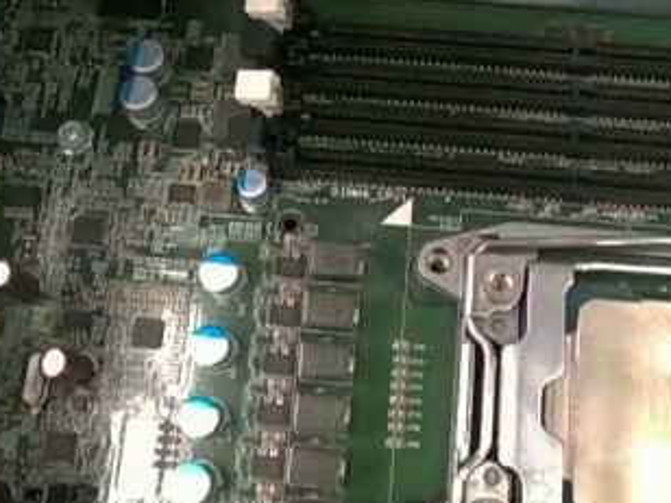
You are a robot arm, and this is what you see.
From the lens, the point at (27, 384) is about 17.7cm away.
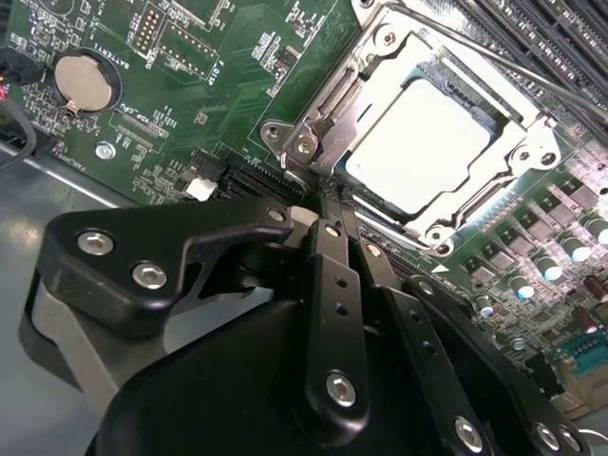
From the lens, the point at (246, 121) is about 14.5cm away.
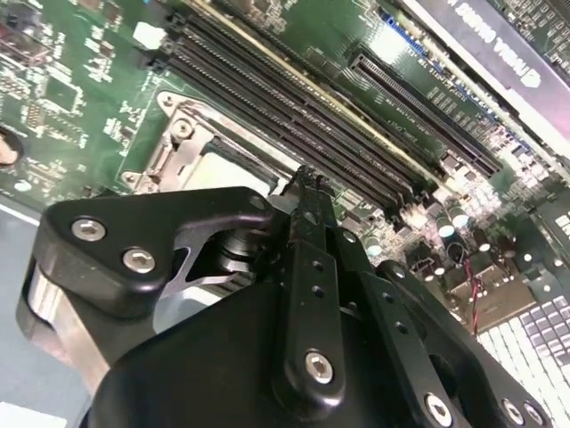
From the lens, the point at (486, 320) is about 20.3cm away.
